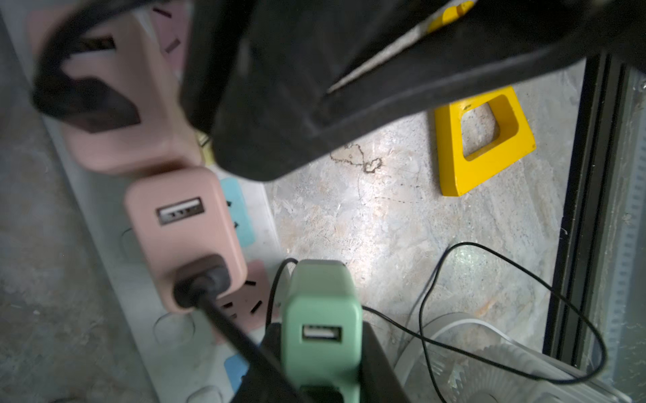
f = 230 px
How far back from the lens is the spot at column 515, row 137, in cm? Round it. about 20 cm
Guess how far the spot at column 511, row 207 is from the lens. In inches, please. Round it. about 9 in
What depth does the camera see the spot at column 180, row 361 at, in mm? about 137 mm
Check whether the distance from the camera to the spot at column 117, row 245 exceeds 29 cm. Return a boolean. false
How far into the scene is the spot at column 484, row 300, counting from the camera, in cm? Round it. about 21 cm
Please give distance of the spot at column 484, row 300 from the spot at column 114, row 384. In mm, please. about 288 mm
